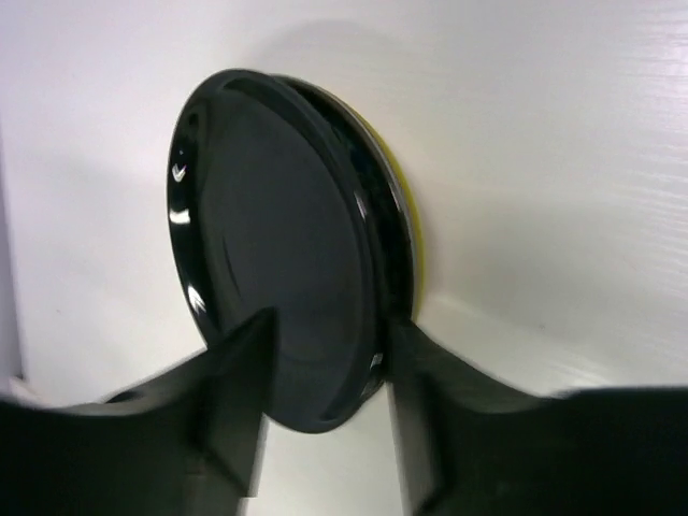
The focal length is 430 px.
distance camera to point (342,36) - 0.177m
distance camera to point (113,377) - 0.350m
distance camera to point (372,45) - 0.170m
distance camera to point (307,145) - 0.156m
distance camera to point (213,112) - 0.178m
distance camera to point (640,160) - 0.127m
